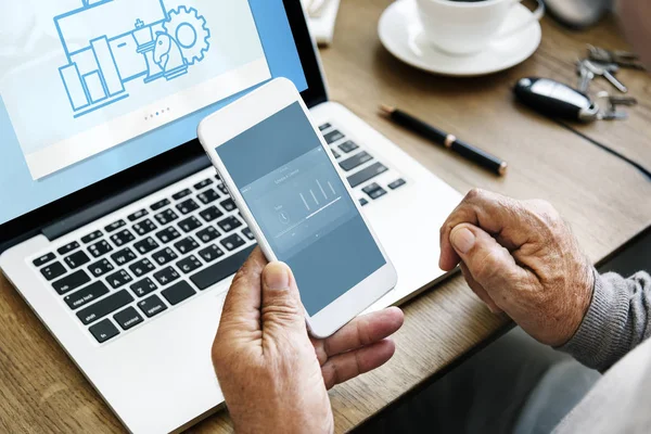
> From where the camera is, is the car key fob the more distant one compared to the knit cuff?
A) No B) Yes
B)
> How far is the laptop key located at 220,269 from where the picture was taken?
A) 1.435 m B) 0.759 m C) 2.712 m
B)
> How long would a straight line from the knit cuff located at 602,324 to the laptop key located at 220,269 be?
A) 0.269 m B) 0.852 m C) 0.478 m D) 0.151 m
A)
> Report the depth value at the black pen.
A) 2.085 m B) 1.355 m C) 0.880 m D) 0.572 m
C)
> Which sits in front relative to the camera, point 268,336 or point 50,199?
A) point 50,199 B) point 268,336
B)
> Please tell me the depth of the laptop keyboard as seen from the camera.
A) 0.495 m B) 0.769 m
B)
